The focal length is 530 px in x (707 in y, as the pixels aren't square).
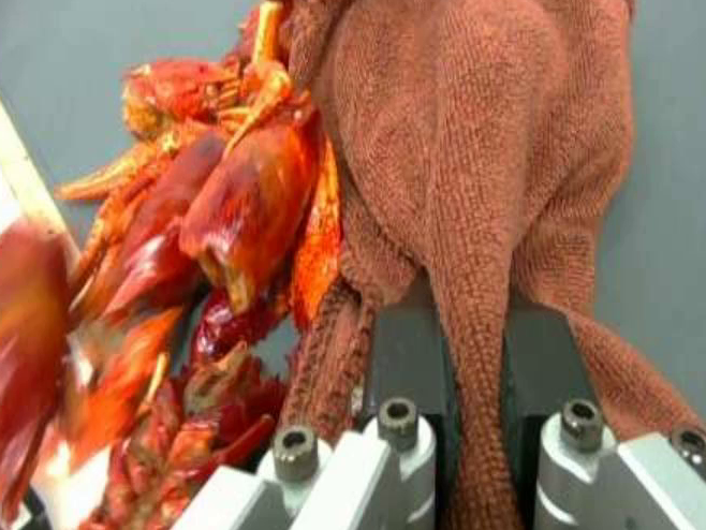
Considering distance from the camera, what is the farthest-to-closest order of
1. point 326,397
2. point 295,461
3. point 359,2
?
point 359,2, point 326,397, point 295,461

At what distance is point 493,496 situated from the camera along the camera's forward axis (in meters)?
0.093

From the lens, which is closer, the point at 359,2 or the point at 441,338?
the point at 441,338

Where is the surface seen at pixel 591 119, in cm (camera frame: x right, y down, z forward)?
(6.3, -2.9, 13.3)

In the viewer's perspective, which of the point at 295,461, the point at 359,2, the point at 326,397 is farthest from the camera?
the point at 359,2

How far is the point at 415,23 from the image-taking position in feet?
0.505

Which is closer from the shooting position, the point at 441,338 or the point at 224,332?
the point at 441,338

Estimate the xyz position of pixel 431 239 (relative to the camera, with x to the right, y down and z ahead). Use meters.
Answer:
(0.018, -0.004, 0.117)

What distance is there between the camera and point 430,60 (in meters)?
0.143

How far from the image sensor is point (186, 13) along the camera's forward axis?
259 millimetres

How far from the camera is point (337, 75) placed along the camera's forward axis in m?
0.153

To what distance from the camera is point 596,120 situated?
13.3 centimetres

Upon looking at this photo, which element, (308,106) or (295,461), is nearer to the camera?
(295,461)

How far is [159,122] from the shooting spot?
17.8 centimetres

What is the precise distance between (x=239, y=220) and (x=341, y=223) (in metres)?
0.027

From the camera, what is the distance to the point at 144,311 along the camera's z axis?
0.465ft

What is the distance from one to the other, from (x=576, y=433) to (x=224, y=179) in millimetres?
94

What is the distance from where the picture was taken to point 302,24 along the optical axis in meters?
0.158

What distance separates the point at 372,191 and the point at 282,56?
58 mm

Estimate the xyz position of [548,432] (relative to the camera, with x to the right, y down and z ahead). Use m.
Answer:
(0.032, 0.021, 0.083)

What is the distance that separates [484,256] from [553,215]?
3.4 centimetres

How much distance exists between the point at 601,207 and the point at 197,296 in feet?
0.363

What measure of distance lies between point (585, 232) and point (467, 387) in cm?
5.6
